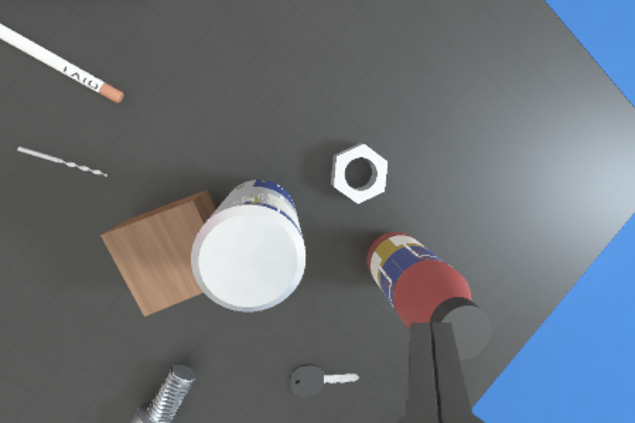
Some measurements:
Give the horizontal offset in the image from the fingertips to the pen.
[A] right by 9.5 in
[B] left by 9.5 in
B
Does the TCP fall short of the key after 3 in along its heading?
[A] No
[B] Yes
B
What's the sideways correction so the jaws line up with the nut?
left by 0.8 in
For the can, what's the left/right correction for the gripper?
[A] left by 2.9 in
[B] right by 2.9 in
A
